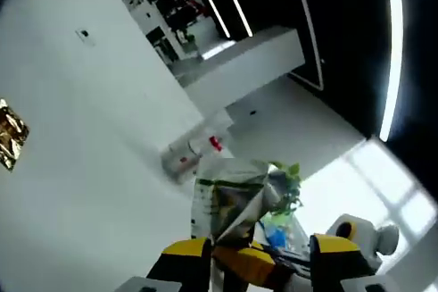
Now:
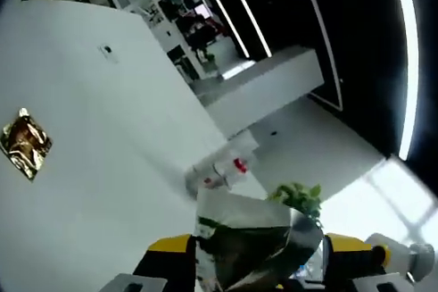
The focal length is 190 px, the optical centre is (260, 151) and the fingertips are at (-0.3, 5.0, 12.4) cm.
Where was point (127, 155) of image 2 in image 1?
[104, 139]
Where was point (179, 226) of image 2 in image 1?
[160, 208]
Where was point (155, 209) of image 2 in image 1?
[133, 191]
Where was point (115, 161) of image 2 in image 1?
[93, 145]
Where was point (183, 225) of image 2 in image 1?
[161, 206]
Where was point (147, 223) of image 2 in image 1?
[126, 206]
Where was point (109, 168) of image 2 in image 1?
[87, 152]
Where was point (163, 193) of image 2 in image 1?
[141, 174]
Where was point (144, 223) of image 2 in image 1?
[124, 206]
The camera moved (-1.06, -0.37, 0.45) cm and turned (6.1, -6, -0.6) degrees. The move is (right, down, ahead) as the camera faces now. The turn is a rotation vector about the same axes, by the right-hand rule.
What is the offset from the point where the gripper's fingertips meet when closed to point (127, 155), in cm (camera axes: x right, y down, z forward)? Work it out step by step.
Match in image 1: (104, 139)
Lens distortion: too large to triangulate
Estimated depth ≈ 25.2 cm
Right of the camera ≈ -21.6 cm
Down from the camera ≈ 0.8 cm
From the fingertips = (right, down, depth) − fingertips = (-21.6, 0.8, 25.2) − (-0.3, 5.0, 12.4) = (-21.3, -4.2, 12.8) cm
Between the fingers? no
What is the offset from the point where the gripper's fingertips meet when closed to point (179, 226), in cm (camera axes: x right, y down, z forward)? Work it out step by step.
Match in image 1: (160, 208)
Lens distortion: too large to triangulate
Estimated depth ≈ 29.2 cm
Right of the camera ≈ -14.1 cm
Down from the camera ≈ 13.1 cm
From the fingertips = (right, down, depth) − fingertips = (-14.1, 13.1, 29.2) − (-0.3, 5.0, 12.4) = (-13.8, 8.1, 16.8) cm
Between the fingers? no
